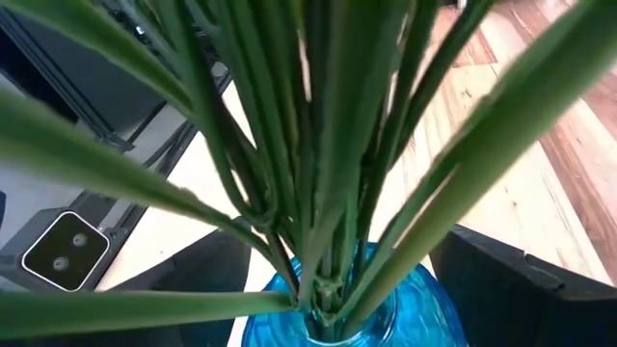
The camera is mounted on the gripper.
<question>Tell me the distance between the camera and the spot at (254, 259). Tell me briefly.</question>
<answer>Approximately 8.3 in.</answer>
<question>does the spot at (39, 250) sit closer to the lens than the spot at (105, 271) does</question>
<answer>yes</answer>
<question>What depth does the camera see the spot at (38, 274) at? Tell me briefly.</question>
<answer>Close to 7.5 in.</answer>
<question>Report the depth value at the spot at (67, 210). Tell me briefly.</question>
<answer>Estimated at 8.3 in.</answer>
<question>Is the gap between the camera and the spot at (511, 298) smaller than 1 in?</question>
<answer>no</answer>
